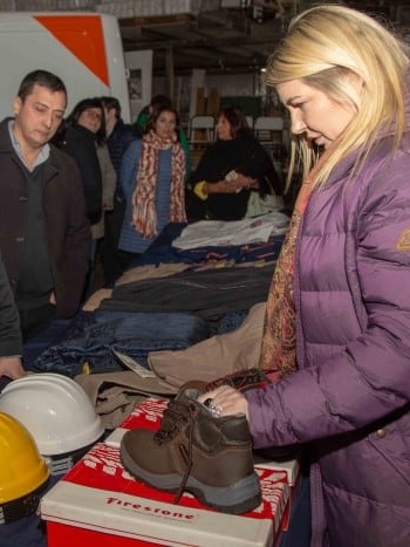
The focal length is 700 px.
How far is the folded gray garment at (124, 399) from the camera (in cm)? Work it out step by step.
Edge pixels: (82, 388), (177, 388)
Physical size ≈ 28.5 cm
Apparent size = 177 − 82 = 95 px
Depth = focal length × physical size / apparent size = 700 × 28.5 / 95 = 210.0 cm
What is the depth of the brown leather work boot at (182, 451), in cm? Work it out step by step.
Edge pixels: (120, 451), (253, 451)
Physical size ≈ 25.9 cm
Apparent size = 253 − 120 = 133 px
Depth = focal length × physical size / apparent size = 700 × 25.9 / 133 = 136.3 cm
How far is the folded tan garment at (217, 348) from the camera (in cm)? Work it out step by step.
Edge pixels: (149, 366), (265, 311)
Physical size ≈ 41.6 cm
Apparent size = √((265 − 149)² + (366 − 311)²) = 128 px
Depth = focal length × physical size / apparent size = 700 × 41.6 / 128 = 227.5 cm
